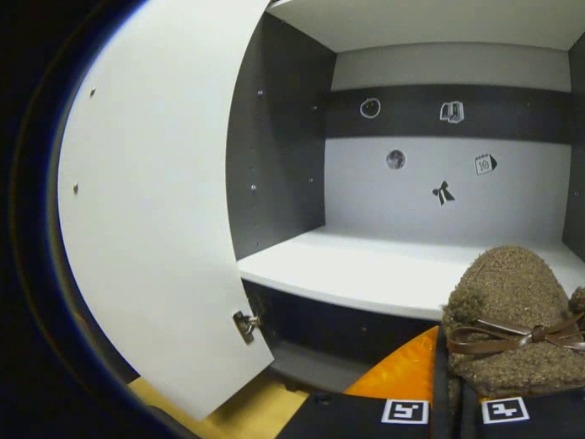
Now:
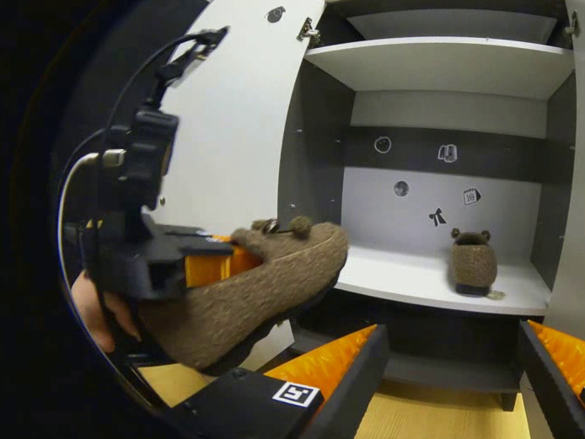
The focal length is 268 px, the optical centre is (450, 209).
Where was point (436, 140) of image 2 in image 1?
[436, 98]
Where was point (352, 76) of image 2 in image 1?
[330, 31]
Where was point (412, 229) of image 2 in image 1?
[412, 209]
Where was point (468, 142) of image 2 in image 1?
[476, 99]
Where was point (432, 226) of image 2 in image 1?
[437, 204]
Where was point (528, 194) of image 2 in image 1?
[555, 158]
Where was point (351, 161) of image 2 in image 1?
[333, 131]
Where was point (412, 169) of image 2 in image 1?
[408, 135]
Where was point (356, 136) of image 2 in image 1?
[339, 101]
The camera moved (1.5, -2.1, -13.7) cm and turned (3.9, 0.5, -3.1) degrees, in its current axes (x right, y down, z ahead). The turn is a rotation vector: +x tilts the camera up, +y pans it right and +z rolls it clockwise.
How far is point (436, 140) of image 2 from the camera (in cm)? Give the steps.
Match in image 1: (436, 98)
Lens distortion: too large to triangulate
Depth ≈ 62.6 cm
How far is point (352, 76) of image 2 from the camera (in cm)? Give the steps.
Match in image 1: (330, 31)
Lens distortion: too large to triangulate
Depth ≈ 51.3 cm
